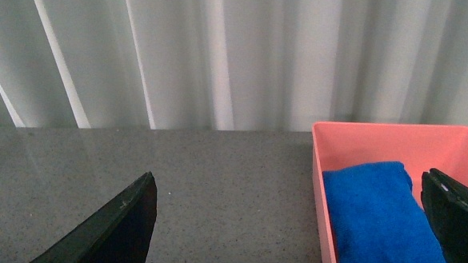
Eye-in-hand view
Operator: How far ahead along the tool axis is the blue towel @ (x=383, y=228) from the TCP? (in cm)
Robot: 16.0
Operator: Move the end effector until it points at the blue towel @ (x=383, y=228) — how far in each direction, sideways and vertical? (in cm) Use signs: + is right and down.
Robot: [+13.2, +22.0]
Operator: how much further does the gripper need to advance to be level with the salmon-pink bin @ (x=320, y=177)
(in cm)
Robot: 22.1
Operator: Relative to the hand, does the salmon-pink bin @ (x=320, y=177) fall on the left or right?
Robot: right
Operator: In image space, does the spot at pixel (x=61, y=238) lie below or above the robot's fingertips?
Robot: below
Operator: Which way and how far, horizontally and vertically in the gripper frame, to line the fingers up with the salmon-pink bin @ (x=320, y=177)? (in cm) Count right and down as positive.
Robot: [+7.0, +20.0]
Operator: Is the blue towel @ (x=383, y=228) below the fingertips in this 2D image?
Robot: yes
